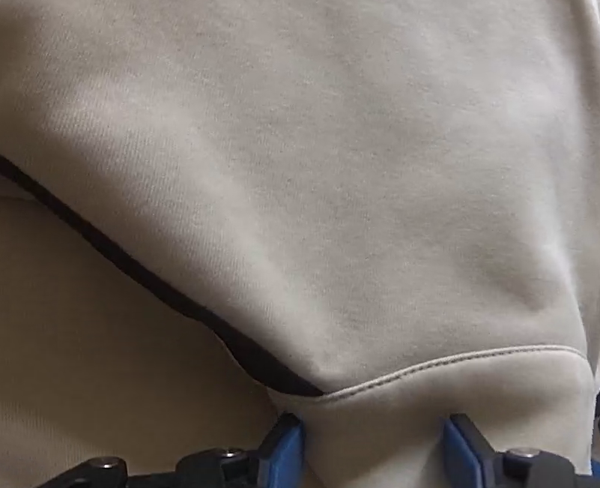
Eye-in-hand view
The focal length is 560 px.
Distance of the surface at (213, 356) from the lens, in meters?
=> 0.159 m
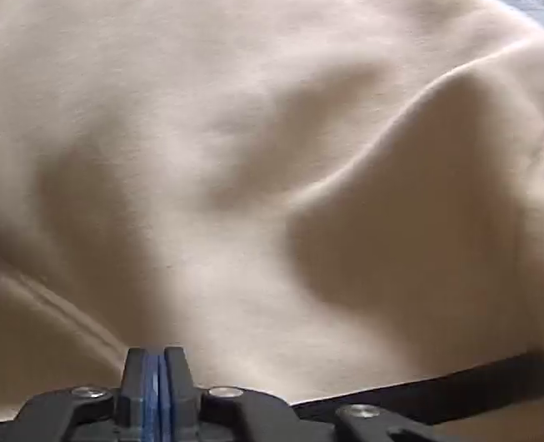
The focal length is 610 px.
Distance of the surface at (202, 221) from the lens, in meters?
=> 0.176 m
